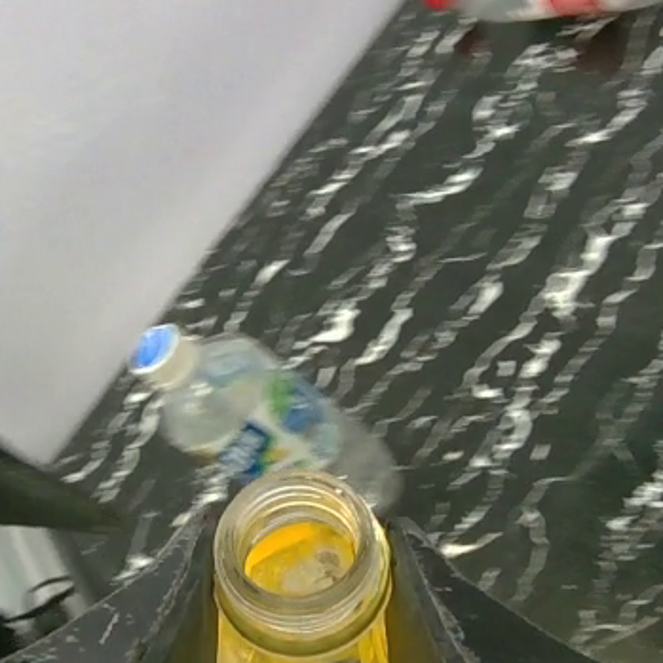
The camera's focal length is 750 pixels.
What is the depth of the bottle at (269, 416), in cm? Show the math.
Real span ≈ 6.9 cm
Endpoints: (235, 479), (293, 374)
Span in the image = √((293 − 235)² + (479 − 374)²) = 120 px
Depth = focal length × real span / span in the image = 750 × 6.9 / 120 = 43.1 cm
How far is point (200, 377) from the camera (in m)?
0.392
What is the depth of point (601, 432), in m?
0.434
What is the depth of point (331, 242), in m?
0.662
